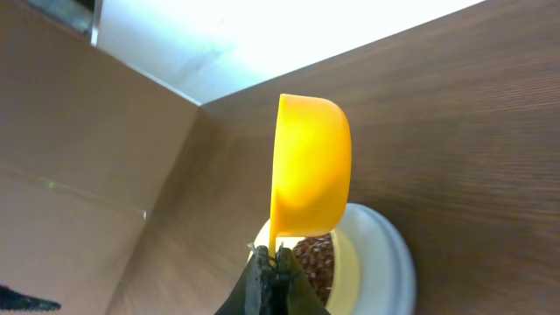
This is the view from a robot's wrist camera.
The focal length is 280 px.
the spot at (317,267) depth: 267 millimetres
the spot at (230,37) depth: 559 millimetres
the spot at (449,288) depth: 225 millimetres
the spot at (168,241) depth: 708 millimetres
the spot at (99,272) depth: 849 millimetres
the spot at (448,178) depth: 262 millimetres
